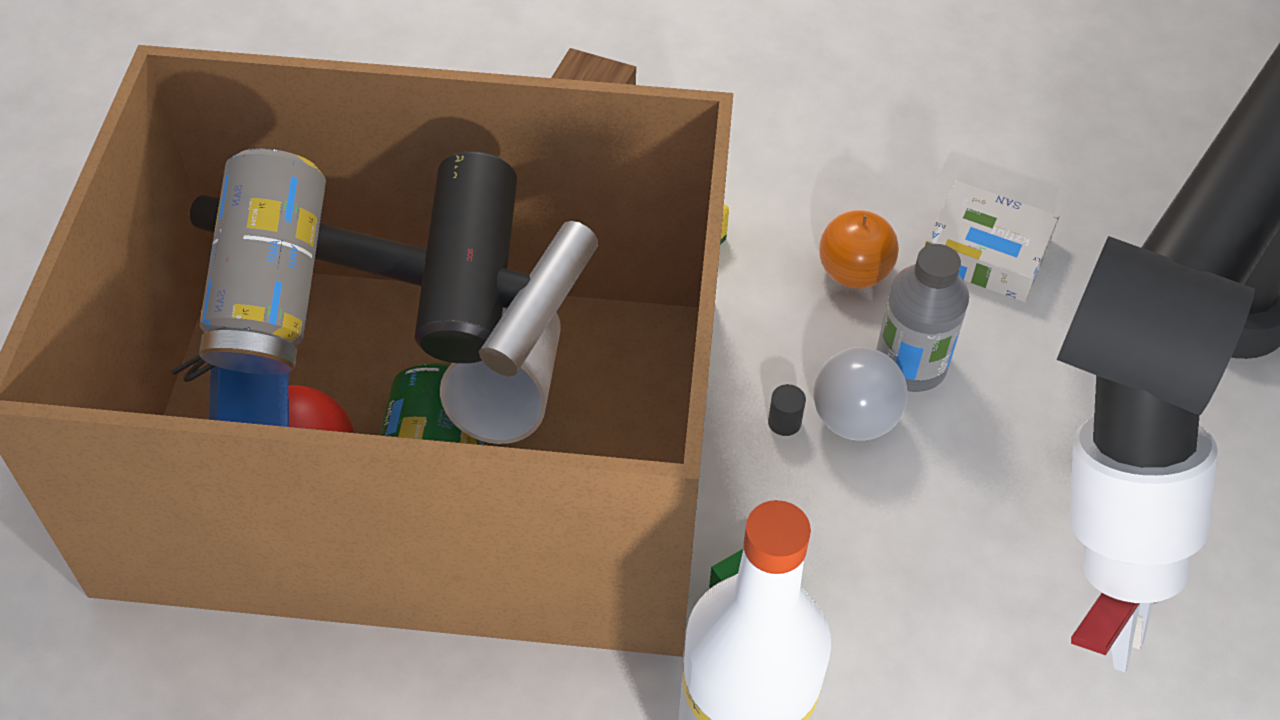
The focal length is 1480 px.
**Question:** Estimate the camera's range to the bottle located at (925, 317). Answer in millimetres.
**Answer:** 1032

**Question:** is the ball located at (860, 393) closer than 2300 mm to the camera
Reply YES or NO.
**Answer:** YES

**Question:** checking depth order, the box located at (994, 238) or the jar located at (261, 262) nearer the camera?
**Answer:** jar

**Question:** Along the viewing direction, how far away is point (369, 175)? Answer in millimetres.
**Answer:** 1057

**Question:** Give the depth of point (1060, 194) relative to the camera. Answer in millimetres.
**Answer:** 1221

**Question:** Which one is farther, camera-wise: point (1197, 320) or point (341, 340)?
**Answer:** point (341, 340)

